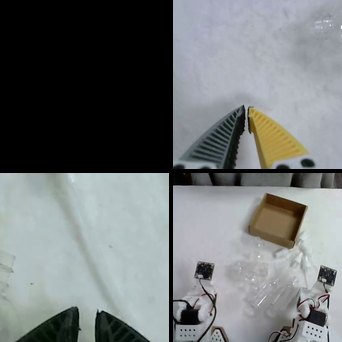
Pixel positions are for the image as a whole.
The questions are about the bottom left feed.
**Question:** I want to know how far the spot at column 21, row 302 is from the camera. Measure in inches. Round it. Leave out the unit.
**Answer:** 6

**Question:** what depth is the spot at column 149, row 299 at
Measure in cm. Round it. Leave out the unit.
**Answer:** 15

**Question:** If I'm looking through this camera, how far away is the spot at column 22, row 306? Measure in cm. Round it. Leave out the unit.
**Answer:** 16

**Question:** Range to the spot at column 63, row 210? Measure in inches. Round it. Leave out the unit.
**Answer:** 7

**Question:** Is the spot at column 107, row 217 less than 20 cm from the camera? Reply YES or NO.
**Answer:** YES.

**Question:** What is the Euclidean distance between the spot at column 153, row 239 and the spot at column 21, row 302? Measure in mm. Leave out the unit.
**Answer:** 70

